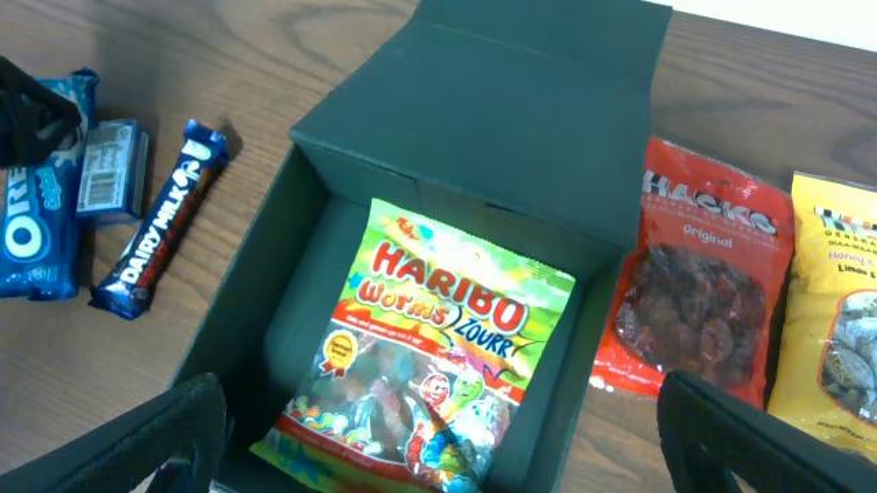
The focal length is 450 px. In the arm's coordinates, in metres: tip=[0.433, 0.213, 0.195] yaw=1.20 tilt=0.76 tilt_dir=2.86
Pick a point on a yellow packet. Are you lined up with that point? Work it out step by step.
Yellow packet: at (824, 397)
Going straight down, the gripper lands at: (459, 400)
Offset right in the picture: about 0.204 m
Offset up in the picture: about 0.003 m
Picture right, in the arm's axes = (cos(yaw), sin(yaw)) = (cos(1.20), sin(1.20)) = (0.362, 0.932)
Picture up, in the arm's axes = (-sin(yaw), cos(yaw)) = (-0.932, 0.362)
Move = offset right * picture right + offset up * picture up = 0.204 * (0.362, 0.932) + 0.003 * (-0.932, 0.362) = (0.071, 0.191) m
New position = tip + move = (0.433, 0.213) + (0.071, 0.191) = (0.504, 0.404) m
Length of the move = sqrt(0.071^2 + 0.191^2) = 0.204 m
Lined up (within 0.02 m)? 0.204 >= 0.02, so no
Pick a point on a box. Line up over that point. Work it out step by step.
Box: at (483, 128)
Going straight down, the gripper lands at: (459, 400)
Offset right in the picture: about 0.017 m
Offset up in the picture: about 0.162 m
Picture right, in the arm's axes = (cos(yaw), sin(yaw)) = (cos(1.20), sin(1.20)) = (0.362, 0.932)
Picture up, in the arm's axes = (-sin(yaw), cos(yaw)) = (-0.932, 0.362)
Move = offset right * picture right + offset up * picture up = 0.017 * (0.362, 0.932) + 0.162 * (-0.932, 0.362) = (-0.145, 0.074) m
New position = tip + move = (0.433, 0.213) + (-0.145, 0.074) = (0.288, 0.287) m
Length of the move = sqrt((-0.145)^2 + 0.074^2) = 0.163 m
Already lined up (within 0.02 m)? 0.163 >= 0.02, so no
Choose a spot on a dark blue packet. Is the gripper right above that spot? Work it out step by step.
Dark blue packet: at (124, 295)
Going straight down, the gripper lands at: (459, 400)
Offset right in the picture: about -0.226 m
Offset up in the picture: about 0.063 m
Picture right, in the arm's axes = (cos(yaw), sin(yaw)) = (cos(1.20), sin(1.20)) = (0.362, 0.932)
Picture up, in the arm's axes = (-sin(yaw), cos(yaw)) = (-0.932, 0.362)
Move = offset right * picture right + offset up * picture up = -0.226 * (0.362, 0.932) + 0.063 * (-0.932, 0.362) = (-0.141, -0.188) m
New position = tip + move = (0.433, 0.213) + (-0.141, -0.188) = (0.292, 0.025) m
Length of the move = sqrt((-0.141)^2 + (-0.188)^2) = 0.235 m
Lined up (within 0.02 m)? 0.235 >= 0.02, so no
